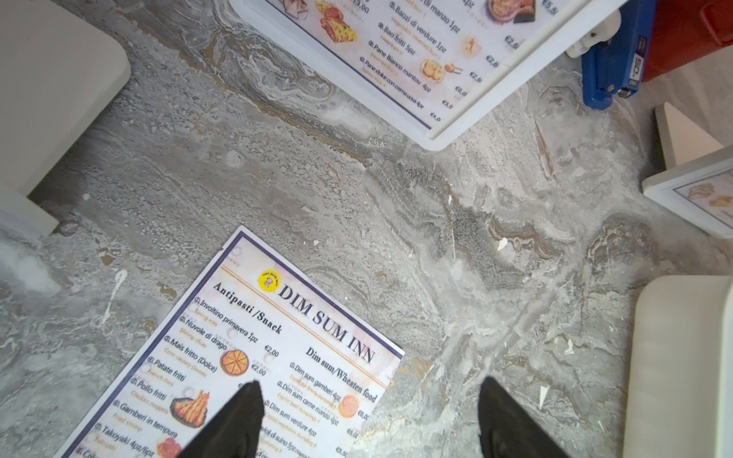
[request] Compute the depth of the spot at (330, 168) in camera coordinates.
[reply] around 20.0 cm
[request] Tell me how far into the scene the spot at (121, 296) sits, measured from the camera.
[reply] around 16.0 cm
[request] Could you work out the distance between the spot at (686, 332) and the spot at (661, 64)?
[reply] around 24.2 cm
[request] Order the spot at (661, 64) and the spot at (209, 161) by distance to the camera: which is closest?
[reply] the spot at (209, 161)
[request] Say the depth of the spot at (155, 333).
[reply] around 16.5 cm
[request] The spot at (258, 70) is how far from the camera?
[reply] around 18.7 cm
